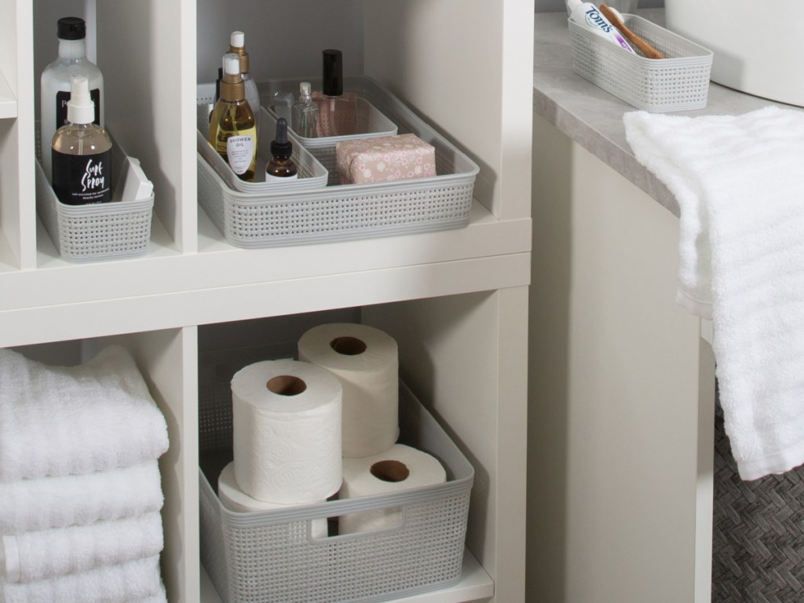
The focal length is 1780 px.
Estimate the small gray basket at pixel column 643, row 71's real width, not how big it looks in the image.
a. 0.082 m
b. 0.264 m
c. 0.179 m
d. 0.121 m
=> a
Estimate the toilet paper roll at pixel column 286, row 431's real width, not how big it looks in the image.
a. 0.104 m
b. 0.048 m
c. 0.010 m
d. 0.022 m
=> a
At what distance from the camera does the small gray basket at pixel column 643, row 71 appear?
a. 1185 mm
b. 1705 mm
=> b
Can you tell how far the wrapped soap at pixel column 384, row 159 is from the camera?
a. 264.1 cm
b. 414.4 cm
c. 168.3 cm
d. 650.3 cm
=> c
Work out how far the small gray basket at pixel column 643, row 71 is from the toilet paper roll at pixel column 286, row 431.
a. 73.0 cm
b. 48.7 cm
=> b
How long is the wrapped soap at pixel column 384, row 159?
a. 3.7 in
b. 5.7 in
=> a
